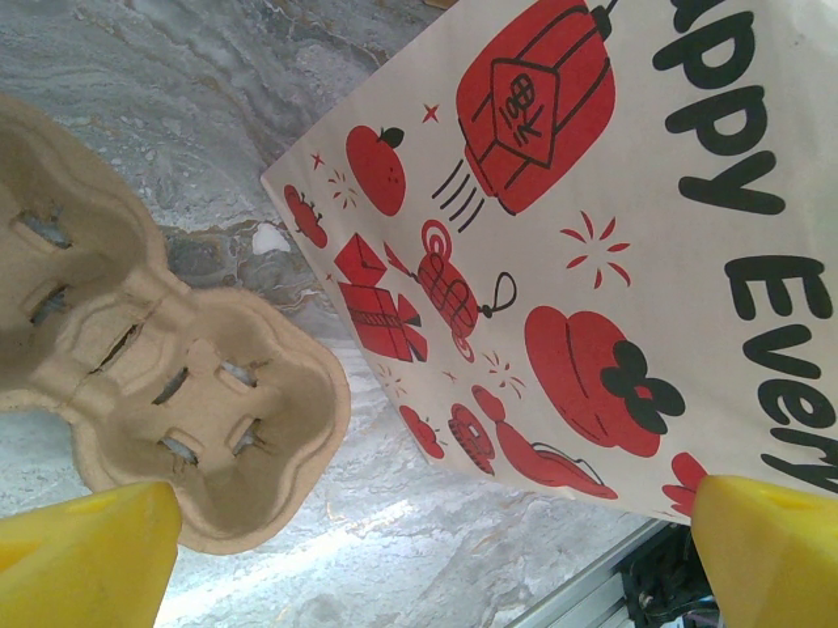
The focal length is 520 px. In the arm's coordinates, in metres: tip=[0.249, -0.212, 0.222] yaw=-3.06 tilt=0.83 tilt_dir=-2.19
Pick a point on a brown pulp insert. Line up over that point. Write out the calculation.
Brown pulp insert: pixel (190, 389)
Where the gripper would land: (202, 434)
Gap right in the picture ≈ -0.007 m
Gap up in the picture ≈ 0.023 m
Picture right, in the arm's axes = (cos(yaw), sin(yaw)) = (cos(-3.06), sin(-3.06)) = (-0.997, -0.082)
Picture up, in the arm's axes = (-sin(yaw), cos(yaw)) = (0.082, -0.997)
Move = gap right · picture right + gap up · picture up = -0.007 · (-0.997, -0.082) + 0.023 · (0.082, -0.997) = (0.009, -0.022) m
Goal = tip + move = (0.249, -0.212) + (0.009, -0.022) = (0.258, -0.234) m
Distance to move = √(0.009² + (-0.022)²) = 0.024 m
Lined up already (within 0.02 m)? 0.024 ≥ 0.02, so no
